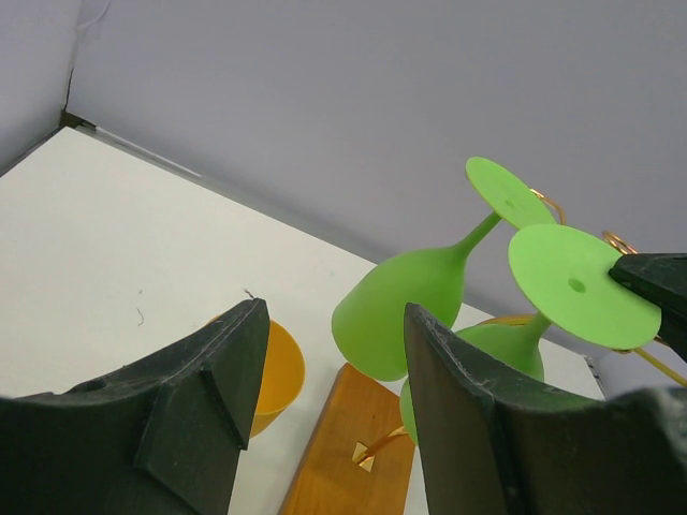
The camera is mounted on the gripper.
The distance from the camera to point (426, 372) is 10.1 cm.
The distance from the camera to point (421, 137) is 65.1 cm.
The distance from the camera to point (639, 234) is 77.1 cm.
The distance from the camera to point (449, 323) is 30.7 cm.
